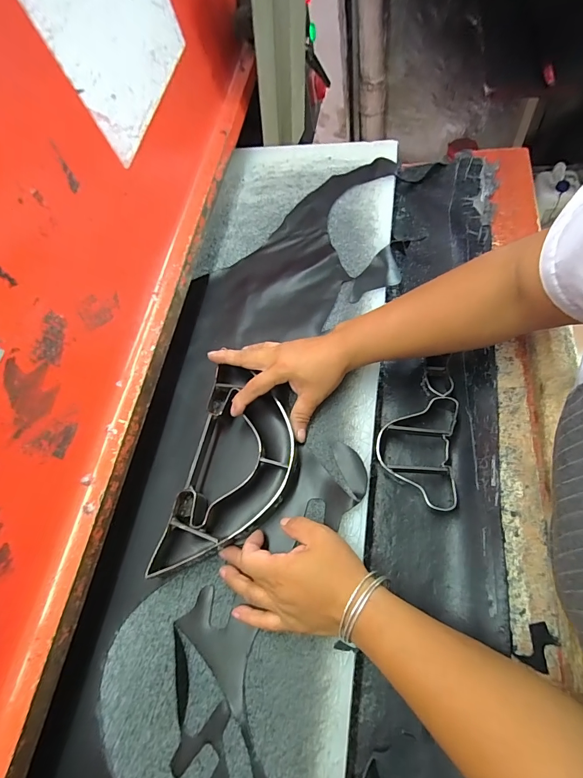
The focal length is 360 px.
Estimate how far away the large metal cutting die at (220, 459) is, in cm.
41.0
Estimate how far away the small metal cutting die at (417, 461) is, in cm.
42.4
